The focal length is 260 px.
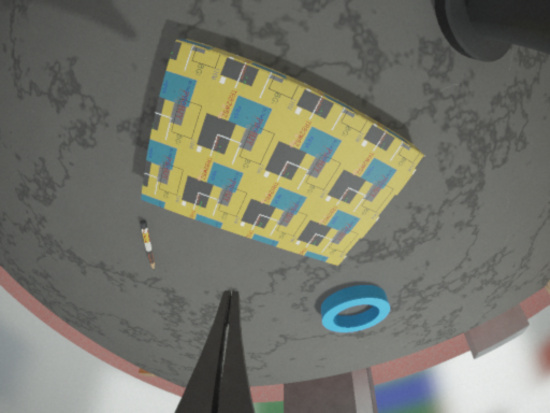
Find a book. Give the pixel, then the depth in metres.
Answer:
[270,155], 0.206 metres

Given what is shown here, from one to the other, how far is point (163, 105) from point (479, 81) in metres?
0.29

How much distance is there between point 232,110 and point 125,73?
113mm

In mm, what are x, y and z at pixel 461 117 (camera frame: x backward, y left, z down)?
(-202, -187, -89)

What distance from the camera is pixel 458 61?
0.17 metres

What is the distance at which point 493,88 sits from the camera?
17.8 centimetres

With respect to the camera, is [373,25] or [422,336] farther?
[422,336]

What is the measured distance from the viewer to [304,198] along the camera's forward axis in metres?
0.23

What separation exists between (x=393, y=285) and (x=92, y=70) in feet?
1.55

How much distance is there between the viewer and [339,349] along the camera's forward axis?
1.659 feet

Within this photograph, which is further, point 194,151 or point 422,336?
point 422,336

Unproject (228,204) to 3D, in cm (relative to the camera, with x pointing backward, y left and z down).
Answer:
(-23.7, 4.3, -0.1)

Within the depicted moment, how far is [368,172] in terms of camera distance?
0.701 ft

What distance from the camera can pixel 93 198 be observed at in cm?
26.8

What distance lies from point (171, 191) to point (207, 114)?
0.09 metres

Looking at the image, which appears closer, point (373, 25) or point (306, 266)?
point (373, 25)

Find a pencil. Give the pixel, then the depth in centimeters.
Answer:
(147, 242), 29.8 centimeters

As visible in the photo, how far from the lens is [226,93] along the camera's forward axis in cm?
17.6

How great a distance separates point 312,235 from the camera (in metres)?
0.26
